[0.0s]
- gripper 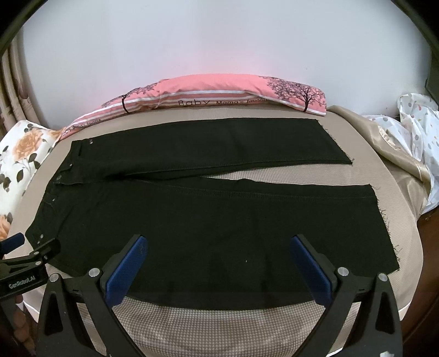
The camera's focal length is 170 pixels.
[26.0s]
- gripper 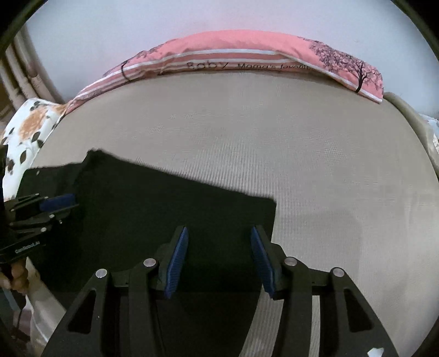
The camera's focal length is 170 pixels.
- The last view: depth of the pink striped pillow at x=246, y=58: 26.5cm.
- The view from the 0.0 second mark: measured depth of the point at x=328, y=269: 6.5cm.
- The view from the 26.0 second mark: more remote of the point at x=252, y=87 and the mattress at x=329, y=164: The point at x=252, y=87.
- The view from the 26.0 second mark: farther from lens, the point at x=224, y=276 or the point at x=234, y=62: The point at x=234, y=62.
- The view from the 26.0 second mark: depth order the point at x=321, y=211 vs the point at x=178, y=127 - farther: The point at x=178, y=127.
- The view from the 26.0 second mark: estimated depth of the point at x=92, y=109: 34.7cm.
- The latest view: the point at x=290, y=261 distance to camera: 7.5cm.
